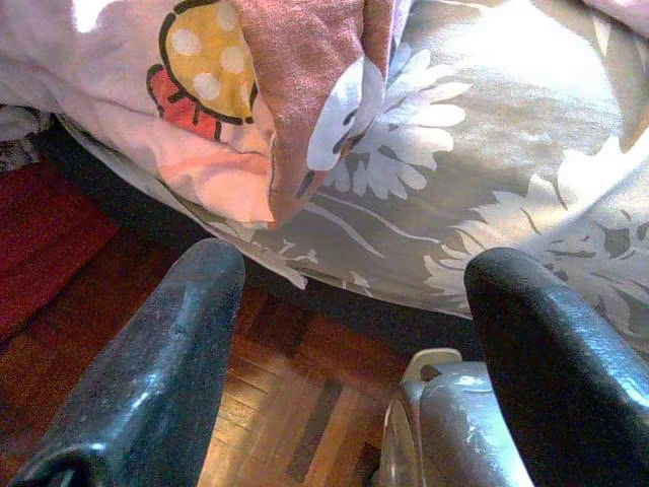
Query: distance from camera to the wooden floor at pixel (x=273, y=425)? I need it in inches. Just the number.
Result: 21.0
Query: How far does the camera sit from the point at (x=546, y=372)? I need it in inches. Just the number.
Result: 2.8
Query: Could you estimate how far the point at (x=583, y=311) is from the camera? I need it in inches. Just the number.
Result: 2.8
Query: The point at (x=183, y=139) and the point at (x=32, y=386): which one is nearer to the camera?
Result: point at (x=183, y=139)
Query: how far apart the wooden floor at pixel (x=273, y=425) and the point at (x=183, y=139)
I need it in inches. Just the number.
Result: 16.2
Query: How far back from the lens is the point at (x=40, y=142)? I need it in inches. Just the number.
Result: 18.4
